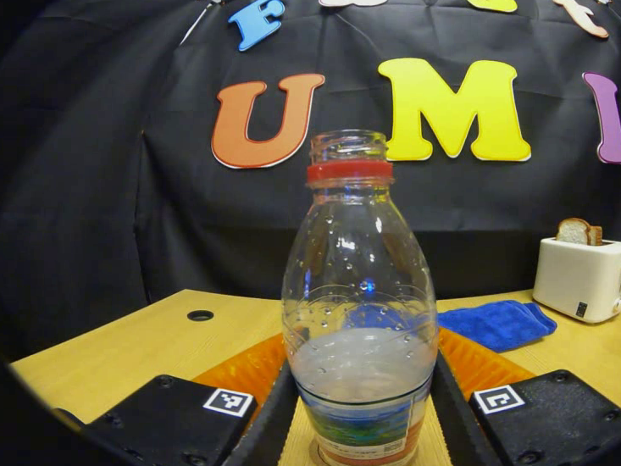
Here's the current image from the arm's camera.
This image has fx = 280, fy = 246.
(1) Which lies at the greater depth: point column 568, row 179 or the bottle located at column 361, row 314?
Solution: Point column 568, row 179
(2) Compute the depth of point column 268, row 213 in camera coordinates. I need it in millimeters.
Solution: 561 mm
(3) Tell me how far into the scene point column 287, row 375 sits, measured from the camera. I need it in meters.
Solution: 0.102 m
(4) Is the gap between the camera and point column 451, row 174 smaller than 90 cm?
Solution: Yes
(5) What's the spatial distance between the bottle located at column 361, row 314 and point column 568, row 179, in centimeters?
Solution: 62.2 cm
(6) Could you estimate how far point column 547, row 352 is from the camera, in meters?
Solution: 0.228 m
